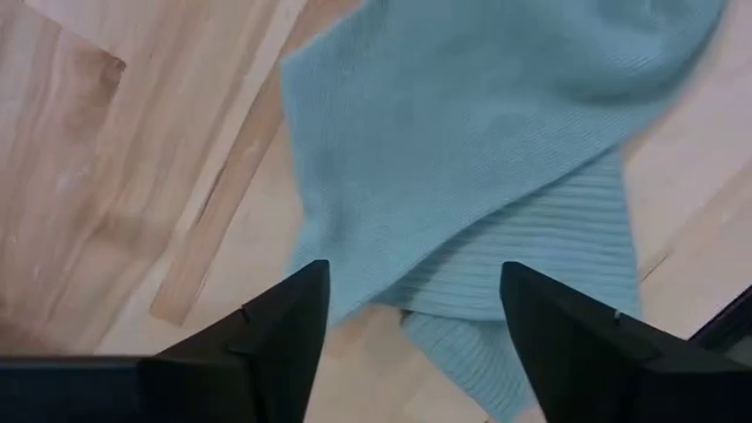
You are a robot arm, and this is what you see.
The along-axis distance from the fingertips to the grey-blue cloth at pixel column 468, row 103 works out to 2.0 inches.
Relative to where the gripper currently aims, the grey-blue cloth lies 0.9 inches to the right and 1.8 inches up.
